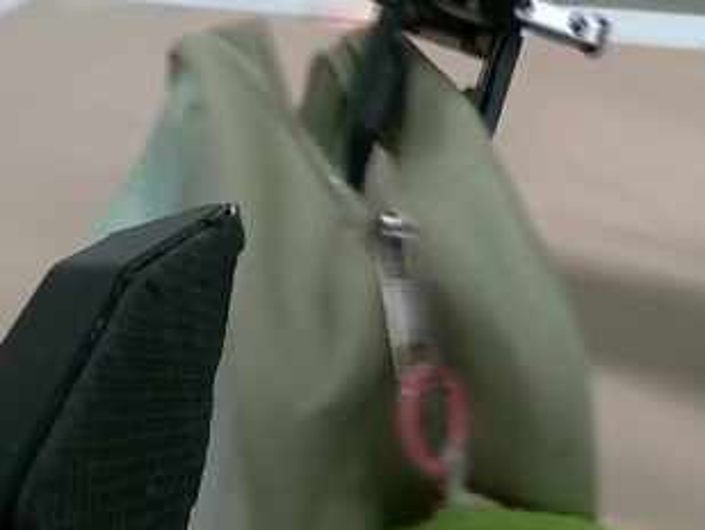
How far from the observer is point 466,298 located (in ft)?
0.718

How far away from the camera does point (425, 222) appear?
226mm

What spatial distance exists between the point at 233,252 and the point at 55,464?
43mm

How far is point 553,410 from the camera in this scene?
221mm

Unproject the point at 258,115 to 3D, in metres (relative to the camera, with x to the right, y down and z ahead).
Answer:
(-0.022, -0.037, 0.219)

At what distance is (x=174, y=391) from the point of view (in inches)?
3.44

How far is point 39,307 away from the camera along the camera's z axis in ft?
0.257

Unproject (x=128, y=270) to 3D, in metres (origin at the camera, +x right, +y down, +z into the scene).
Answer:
(-0.019, 0.000, 0.082)

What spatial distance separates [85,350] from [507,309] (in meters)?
0.157

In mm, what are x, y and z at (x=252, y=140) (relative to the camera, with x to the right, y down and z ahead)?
(-23, -30, 215)

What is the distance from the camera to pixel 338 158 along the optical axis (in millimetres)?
265

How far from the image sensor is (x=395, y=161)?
0.829ft

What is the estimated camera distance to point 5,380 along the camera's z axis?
0.232ft

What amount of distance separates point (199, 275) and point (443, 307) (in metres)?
0.132

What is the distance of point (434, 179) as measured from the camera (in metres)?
0.238
